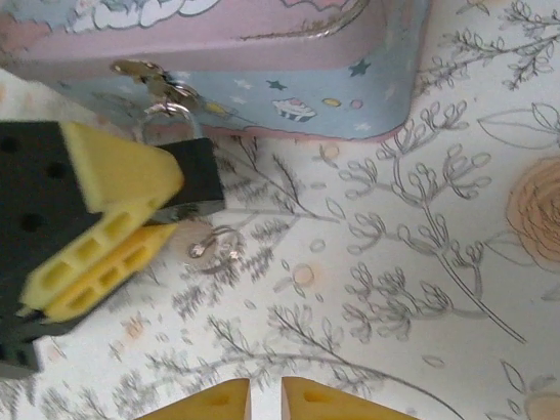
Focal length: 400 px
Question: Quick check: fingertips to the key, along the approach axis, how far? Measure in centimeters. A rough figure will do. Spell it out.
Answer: ten centimetres

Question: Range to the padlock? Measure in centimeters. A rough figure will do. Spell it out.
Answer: fourteen centimetres

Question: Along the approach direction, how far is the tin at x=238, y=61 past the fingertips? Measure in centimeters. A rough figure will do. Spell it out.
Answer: seven centimetres

